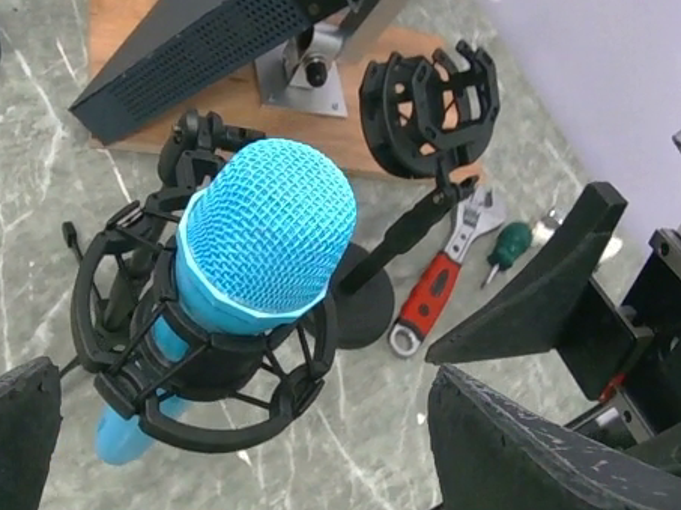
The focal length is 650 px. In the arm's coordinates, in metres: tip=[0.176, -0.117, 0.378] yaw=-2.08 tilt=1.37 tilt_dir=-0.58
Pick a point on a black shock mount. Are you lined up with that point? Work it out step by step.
Black shock mount: at (197, 382)
Where the gripper would land if lowered straight down: (174, 439)
Error right in the picture ≈ 0.009 m
Error up in the picture ≈ 0.023 m
Picture right, in the arm's axes = (cos(yaw), sin(yaw)) = (cos(-2.08), sin(-2.08)) = (-0.487, -0.873)
Picture up, in the arm's axes = (-sin(yaw), cos(yaw)) = (0.873, -0.487)
Move = error right × picture right + error up × picture up = 0.009 × (-0.487, -0.873) + 0.023 × (0.873, -0.487) = (0.016, -0.019) m
Target = tip + move = (0.176, -0.117) + (0.016, -0.019) = (0.192, -0.136) m
Length of the move = √(0.016² + (-0.019)²) = 0.025 m
Lined up (within 0.02 m)? 0.025 ≥ 0.02, so no
